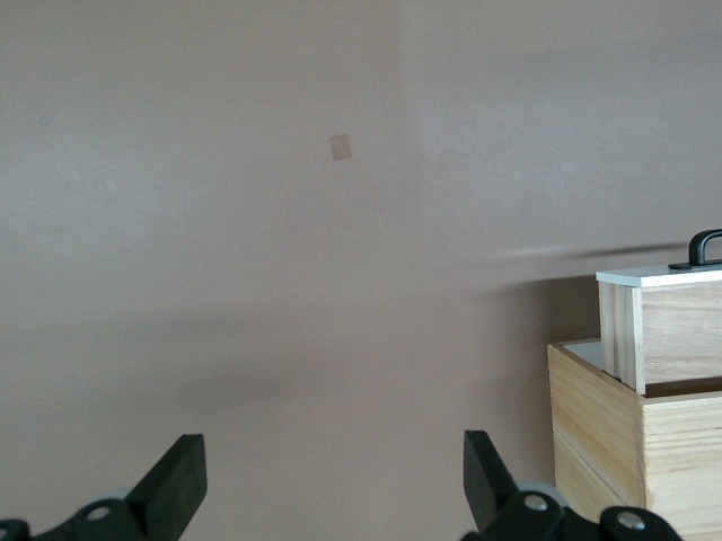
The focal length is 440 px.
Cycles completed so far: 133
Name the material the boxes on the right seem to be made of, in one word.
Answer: Wood
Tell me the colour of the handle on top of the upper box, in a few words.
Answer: Black
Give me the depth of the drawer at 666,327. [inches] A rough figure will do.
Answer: Maybe 17 inches.
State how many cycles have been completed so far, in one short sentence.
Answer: 133 cycles have been completed so far.
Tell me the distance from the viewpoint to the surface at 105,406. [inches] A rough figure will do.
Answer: Its depth is about 23 inches.
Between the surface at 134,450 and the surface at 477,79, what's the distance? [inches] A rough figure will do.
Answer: About 26 inches apart.
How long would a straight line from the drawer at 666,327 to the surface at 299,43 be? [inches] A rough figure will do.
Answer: Close to 21 inches.
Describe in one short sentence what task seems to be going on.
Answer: The open gripper is near some stacked boxes, but it isn't clear what task is being done.
